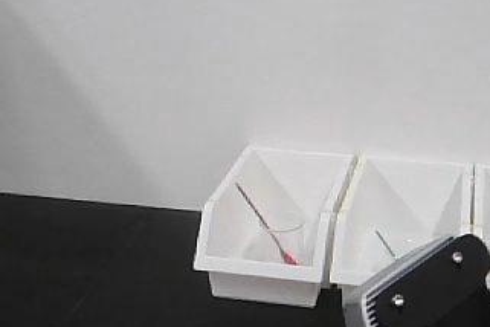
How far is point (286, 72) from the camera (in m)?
1.02
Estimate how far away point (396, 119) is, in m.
1.01
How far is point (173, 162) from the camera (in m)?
1.10
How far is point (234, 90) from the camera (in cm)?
103.8
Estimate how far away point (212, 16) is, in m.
1.00
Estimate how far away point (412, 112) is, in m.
1.00
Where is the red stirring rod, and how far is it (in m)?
(287, 259), 0.994 m
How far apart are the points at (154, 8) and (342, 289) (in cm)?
46.1
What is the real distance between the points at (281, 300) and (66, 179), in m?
0.45
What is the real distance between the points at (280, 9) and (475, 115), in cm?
29.0
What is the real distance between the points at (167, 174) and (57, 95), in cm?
19.6
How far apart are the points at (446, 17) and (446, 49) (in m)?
0.04
